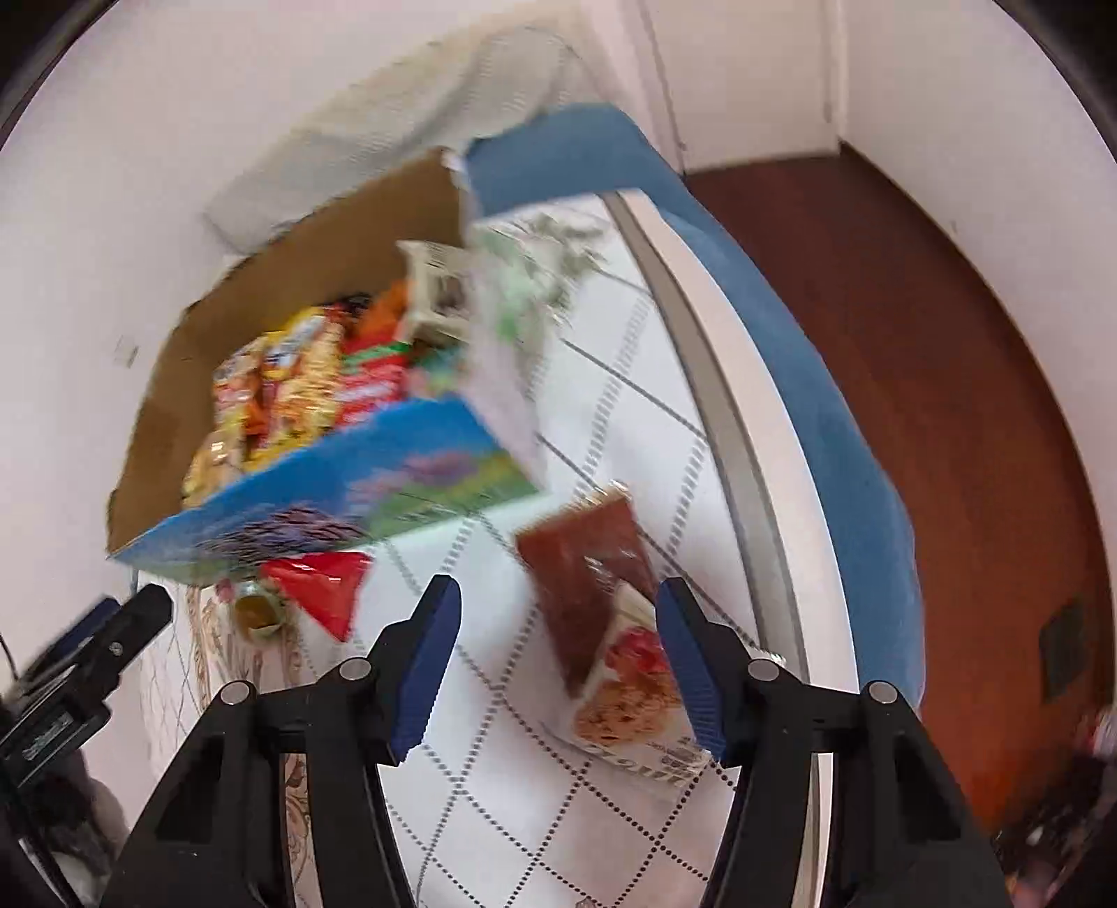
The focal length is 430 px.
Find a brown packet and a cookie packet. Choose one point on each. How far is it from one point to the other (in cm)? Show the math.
Brown packet: at (587, 580), depth ≈ 20.5 cm
Cookie packet: at (629, 706), depth ≈ 15.8 cm
Difference across the image ≈ 4.6 cm
Depth difference = 20.5 − 15.8 = 4.7 cm
Straight-line distance = √(difference across the image² + depth difference²) = √(4.6² + 4.7²) = 6.6 cm
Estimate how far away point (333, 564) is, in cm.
23.6
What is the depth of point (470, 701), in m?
0.204
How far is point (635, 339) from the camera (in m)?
0.245
